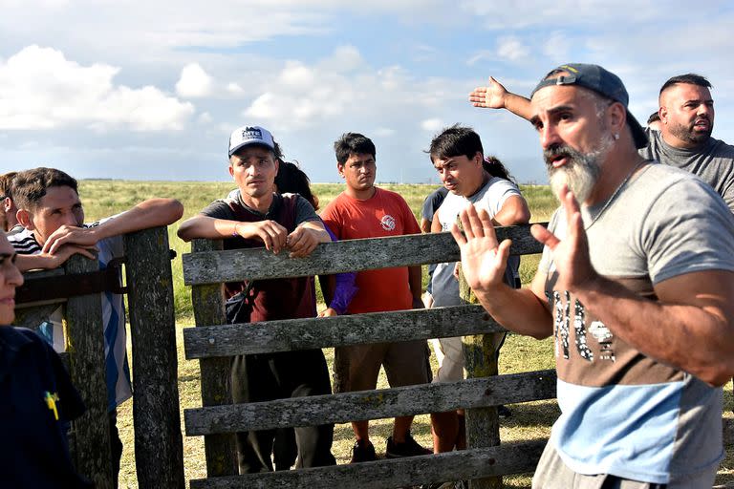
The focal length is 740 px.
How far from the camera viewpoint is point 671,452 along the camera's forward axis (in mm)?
2639

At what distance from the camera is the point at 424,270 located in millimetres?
15773

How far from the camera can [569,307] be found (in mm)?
2918

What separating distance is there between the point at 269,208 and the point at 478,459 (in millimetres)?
1955

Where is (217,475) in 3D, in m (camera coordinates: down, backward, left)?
(1.25, -4.02, 0.81)

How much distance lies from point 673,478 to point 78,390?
2807 millimetres

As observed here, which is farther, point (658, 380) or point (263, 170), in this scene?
point (263, 170)

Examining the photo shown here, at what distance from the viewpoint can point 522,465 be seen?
416cm

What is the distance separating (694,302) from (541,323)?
2.99ft

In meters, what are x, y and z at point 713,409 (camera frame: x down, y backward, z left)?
(0.61, -2.72, -1.27)

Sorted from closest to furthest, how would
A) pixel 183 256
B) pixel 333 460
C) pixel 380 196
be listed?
pixel 183 256 → pixel 333 460 → pixel 380 196

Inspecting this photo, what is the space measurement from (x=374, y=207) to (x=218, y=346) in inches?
95.8

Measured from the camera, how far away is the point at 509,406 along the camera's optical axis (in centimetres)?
715

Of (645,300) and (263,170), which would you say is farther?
(263,170)

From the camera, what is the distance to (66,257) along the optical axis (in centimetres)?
363

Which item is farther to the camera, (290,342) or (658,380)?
(290,342)

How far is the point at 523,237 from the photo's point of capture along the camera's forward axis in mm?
4062

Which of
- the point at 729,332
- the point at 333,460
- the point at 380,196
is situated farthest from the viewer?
the point at 380,196

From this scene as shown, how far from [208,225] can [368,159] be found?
237 centimetres

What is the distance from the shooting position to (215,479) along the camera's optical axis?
3.96m

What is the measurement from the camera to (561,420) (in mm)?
2984

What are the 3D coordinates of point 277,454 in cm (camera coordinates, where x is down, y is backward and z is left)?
(137, -483, 58)

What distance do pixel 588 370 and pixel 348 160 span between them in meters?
3.58
